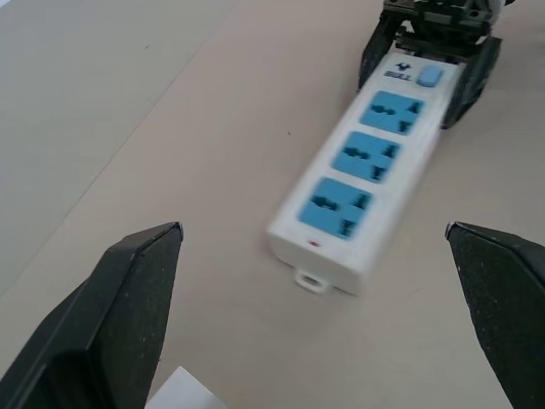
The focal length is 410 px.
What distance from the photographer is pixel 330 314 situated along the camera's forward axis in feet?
0.749

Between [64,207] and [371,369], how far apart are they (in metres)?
0.258

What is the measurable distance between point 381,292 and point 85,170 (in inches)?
10.24

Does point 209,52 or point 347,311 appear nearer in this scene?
point 347,311

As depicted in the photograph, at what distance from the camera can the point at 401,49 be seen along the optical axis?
0.963ft

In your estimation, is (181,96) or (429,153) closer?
(429,153)

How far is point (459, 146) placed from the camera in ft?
0.938

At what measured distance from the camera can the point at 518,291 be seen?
73 millimetres

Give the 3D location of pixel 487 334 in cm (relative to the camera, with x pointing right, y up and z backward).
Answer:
(4.6, -2.8, -8.5)

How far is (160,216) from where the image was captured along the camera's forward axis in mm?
299

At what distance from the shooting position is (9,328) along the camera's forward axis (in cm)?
26.0

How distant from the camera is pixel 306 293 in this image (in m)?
0.239

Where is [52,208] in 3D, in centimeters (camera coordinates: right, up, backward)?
(-17.5, -0.3, -32.1)

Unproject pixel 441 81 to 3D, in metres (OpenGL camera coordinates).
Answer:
(0.109, 0.080, -0.260)

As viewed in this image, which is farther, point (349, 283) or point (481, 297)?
point (349, 283)

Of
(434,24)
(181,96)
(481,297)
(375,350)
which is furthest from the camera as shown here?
(181,96)

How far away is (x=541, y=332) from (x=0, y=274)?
330mm

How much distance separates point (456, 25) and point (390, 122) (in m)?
0.084

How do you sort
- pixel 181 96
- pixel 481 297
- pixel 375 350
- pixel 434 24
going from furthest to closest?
pixel 181 96 > pixel 434 24 > pixel 375 350 > pixel 481 297

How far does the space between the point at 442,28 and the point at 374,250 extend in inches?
6.69

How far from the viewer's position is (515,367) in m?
0.075

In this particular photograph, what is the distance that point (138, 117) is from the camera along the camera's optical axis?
0.376 meters

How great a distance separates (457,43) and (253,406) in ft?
0.862
